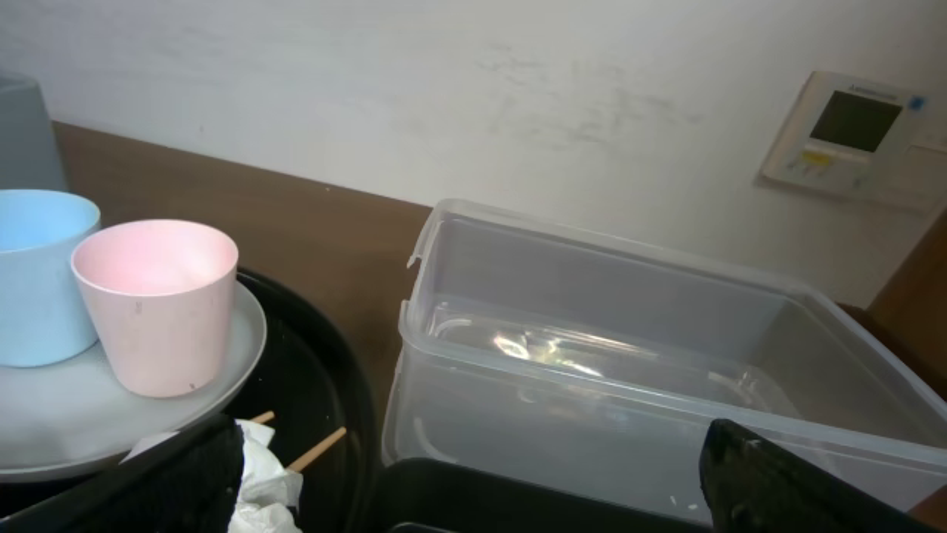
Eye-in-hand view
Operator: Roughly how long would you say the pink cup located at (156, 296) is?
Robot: 104 mm
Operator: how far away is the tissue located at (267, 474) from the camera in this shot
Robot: 209 mm
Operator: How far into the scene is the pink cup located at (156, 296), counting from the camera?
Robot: 235 mm
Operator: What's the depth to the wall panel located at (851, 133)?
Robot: 548 mm
